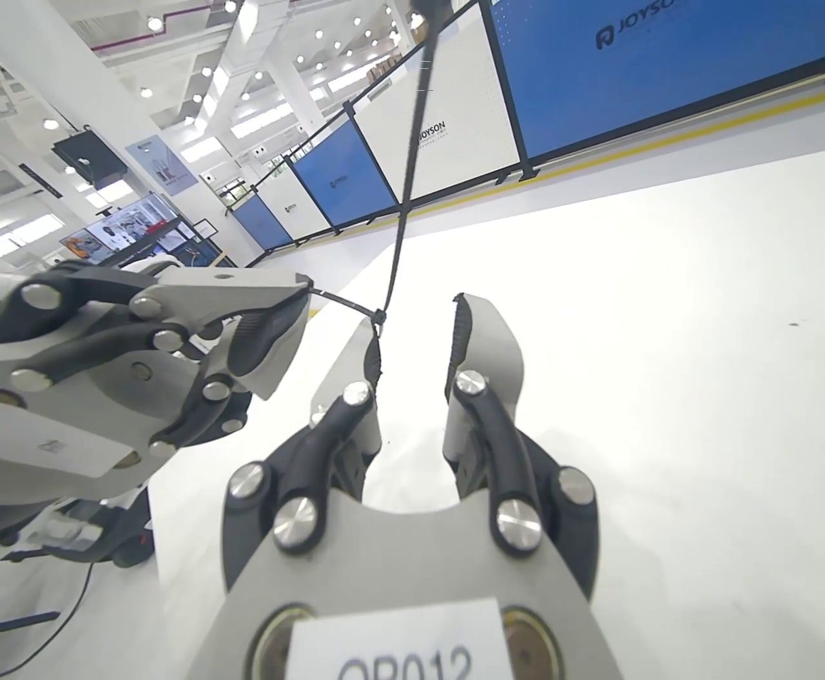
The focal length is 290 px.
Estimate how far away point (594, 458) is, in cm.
17.3
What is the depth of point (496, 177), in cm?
230.3
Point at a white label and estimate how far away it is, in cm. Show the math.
Location: (454, 641)
Edge pixels: (291, 639), (504, 639)
Apparent size = 504 - 291 = 213 px
True size: about 3.3 cm
Distance from the camera = focal length * true size / apparent size = 290 * 3.3 / 213 = 4.5 cm
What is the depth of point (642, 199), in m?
0.337
